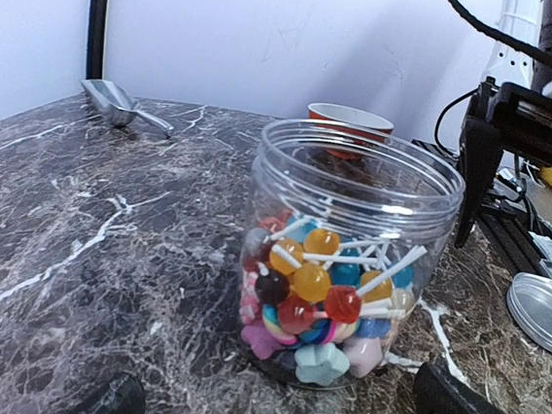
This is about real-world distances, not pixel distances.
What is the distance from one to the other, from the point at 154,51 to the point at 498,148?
2.259 feet

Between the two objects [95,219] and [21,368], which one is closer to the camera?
[21,368]

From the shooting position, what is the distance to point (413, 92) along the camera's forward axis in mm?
593

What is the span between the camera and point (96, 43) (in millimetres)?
619

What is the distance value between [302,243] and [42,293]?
0.494 feet

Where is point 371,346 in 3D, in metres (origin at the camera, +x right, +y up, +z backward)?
(0.042, -0.060, -0.132)

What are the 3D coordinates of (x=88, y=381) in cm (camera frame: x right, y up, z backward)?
(-8.2, -7.6, -11.6)

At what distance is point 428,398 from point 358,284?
0.047 m

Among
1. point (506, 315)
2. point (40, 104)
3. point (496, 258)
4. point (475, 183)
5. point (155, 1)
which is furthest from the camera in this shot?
point (155, 1)

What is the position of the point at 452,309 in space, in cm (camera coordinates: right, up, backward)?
(11.9, -6.8, -19.6)

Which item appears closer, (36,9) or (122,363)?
(122,363)

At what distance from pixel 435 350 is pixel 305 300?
0.103 metres

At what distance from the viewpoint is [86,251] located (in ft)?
0.627

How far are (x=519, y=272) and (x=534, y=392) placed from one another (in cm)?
14.4

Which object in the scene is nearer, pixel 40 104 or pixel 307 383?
pixel 307 383

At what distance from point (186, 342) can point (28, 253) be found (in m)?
0.128

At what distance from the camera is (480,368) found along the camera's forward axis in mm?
151

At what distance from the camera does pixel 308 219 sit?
0.352 feet

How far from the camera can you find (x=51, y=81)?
0.534 m

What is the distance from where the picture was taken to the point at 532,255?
0.919 feet

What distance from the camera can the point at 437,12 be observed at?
1.689ft

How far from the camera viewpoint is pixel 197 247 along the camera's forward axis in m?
0.218

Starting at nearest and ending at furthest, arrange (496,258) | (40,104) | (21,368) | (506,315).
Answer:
(21,368) → (506,315) → (496,258) → (40,104)
